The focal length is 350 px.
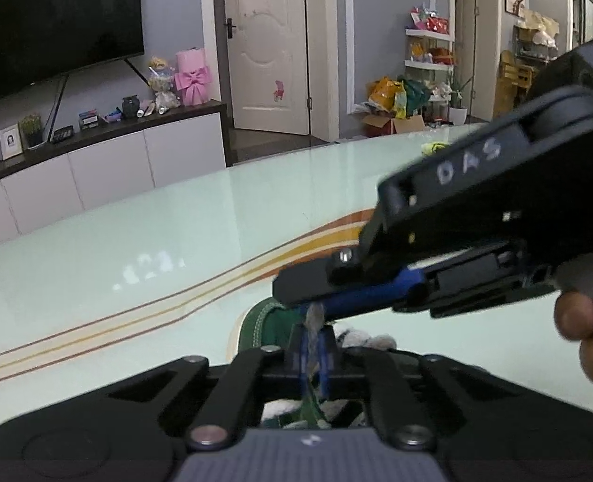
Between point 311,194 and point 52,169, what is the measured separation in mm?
1408

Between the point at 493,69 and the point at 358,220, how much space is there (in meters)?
3.688

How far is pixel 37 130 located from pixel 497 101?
13.101ft

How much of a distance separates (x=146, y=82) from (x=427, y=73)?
2022 mm

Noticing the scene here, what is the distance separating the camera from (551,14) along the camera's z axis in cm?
279.6

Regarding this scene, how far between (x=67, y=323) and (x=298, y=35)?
2475mm

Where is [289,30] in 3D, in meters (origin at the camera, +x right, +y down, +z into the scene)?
(-0.067, -1.530, 2.219)

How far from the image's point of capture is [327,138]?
2.443 metres

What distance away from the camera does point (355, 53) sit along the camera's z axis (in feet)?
7.080

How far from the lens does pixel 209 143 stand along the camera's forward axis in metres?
1.613

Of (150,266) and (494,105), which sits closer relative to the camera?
(150,266)

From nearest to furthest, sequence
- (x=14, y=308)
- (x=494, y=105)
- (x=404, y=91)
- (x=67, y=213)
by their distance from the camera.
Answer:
(x=14, y=308) < (x=67, y=213) < (x=404, y=91) < (x=494, y=105)

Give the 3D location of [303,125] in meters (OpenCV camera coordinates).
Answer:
(0.048, -0.868, 2.538)

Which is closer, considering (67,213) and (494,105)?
(67,213)

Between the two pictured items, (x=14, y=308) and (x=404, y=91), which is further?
(x=404, y=91)

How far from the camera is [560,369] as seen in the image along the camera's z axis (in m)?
0.220

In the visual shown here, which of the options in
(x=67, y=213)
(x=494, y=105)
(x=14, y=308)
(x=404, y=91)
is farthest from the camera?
(x=494, y=105)

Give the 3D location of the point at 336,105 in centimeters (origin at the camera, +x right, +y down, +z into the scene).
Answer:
(26.5, -94.0, 229.0)

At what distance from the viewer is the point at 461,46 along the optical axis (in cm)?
296.6

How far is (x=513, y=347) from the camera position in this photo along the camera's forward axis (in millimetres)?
250

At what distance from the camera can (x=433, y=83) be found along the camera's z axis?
2400 millimetres

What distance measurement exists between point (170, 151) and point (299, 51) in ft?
4.360

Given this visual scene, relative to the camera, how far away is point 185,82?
1.593 metres
